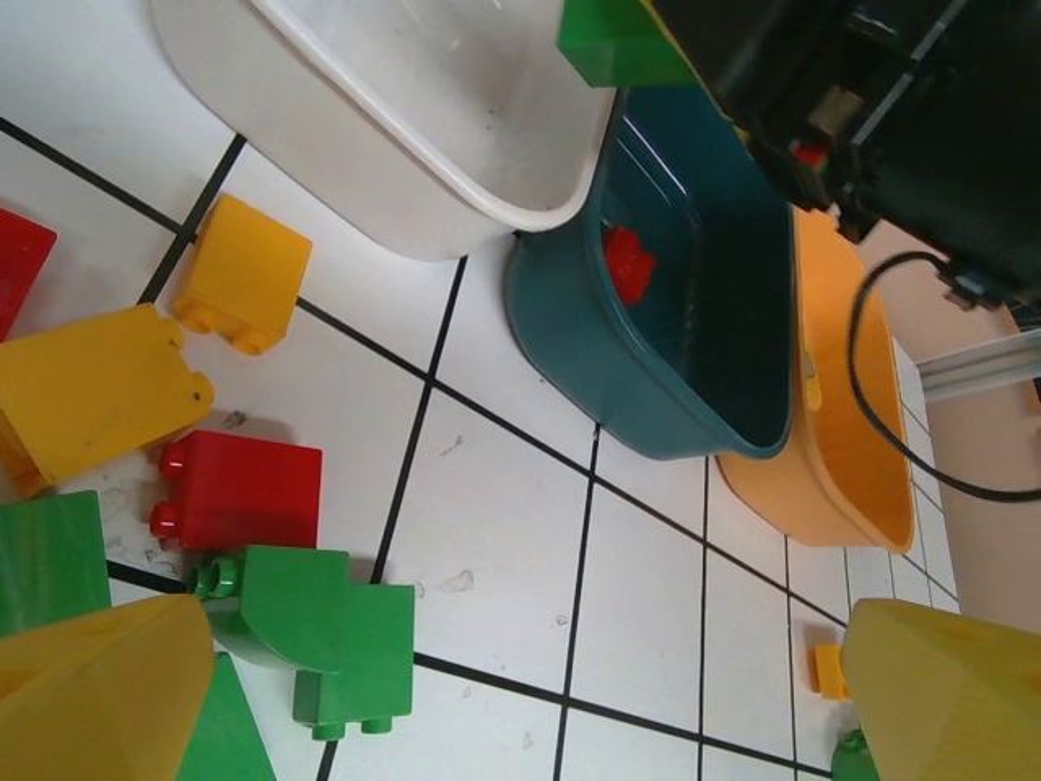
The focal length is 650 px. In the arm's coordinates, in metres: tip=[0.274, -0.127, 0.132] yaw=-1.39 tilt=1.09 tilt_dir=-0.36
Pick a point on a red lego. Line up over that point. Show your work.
Red lego: pixel (239, 488)
Going straight down, the gripper lands at: (250, 642)
Gap right in the picture ≈ -0.004 m
Gap up in the picture ≈ 0.039 m
Picture right, in the arm's axes = (cos(yaw), sin(yaw)) = (cos(-1.39), sin(-1.39)) = (0.180, -0.984)
Picture up, in the arm's axes = (-sin(yaw), cos(yaw)) = (0.984, 0.180)
Move = gap right × picture right + gap up × picture up = -0.004 × (0.180, -0.984) + 0.039 × (0.984, 0.180) = (0.038, 0.011) m
Target = tip + move = (0.274, -0.127) + (0.038, 0.011) = (0.312, -0.116) m
Length of the move = √(0.038² + 0.011²) = 0.040 m
Already lined up (within 0.02 m)? 0.040 ≥ 0.02, so no
